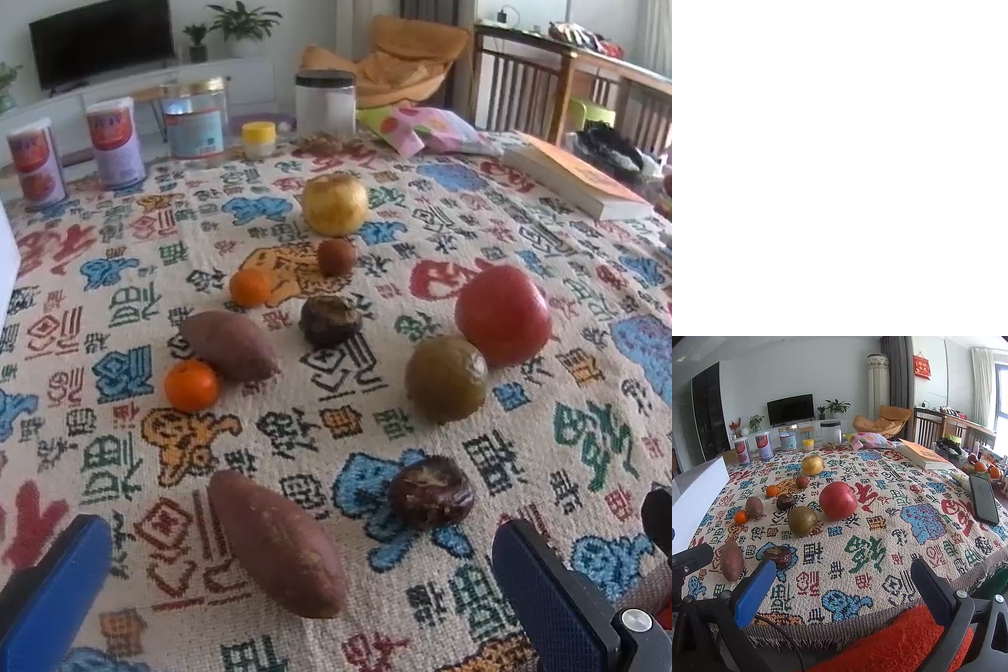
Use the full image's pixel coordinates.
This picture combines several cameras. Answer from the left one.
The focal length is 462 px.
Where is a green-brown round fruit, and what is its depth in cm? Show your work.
Position in the image: (446, 378)
Edges: (437, 335), (455, 420)
Apparent size = sqrt((455 - 437)^2 + (420 - 335)^2) = 87 px
Real size: about 5.0 cm
Distance from the camera = focal length * real size / apparent size = 462 * 5.0 / 87 = 26.6 cm
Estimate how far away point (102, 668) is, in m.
0.174
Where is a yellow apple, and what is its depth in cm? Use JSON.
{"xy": [334, 202], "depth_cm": 39.1}
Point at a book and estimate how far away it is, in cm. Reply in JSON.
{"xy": [575, 182], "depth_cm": 48.9}
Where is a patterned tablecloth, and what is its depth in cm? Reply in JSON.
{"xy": [590, 417], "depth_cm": 26.8}
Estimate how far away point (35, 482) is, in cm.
24.5
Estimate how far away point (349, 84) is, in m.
0.530
